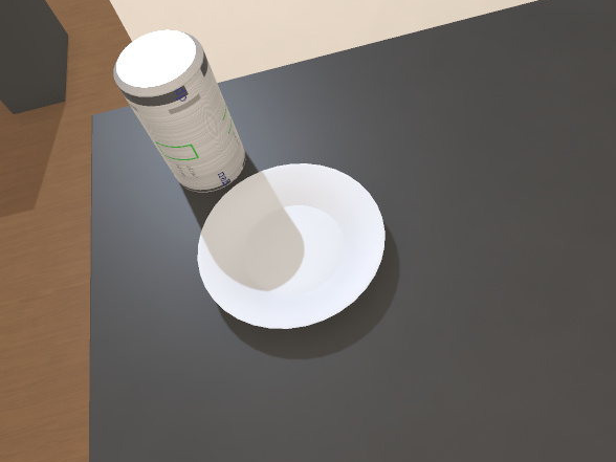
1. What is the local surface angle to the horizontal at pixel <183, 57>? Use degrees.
0 degrees
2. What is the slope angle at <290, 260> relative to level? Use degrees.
0 degrees
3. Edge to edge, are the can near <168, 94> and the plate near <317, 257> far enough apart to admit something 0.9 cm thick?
yes
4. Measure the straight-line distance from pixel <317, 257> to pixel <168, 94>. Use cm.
16.0 cm
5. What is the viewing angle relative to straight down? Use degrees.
33 degrees
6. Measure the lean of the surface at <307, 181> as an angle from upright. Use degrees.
64 degrees
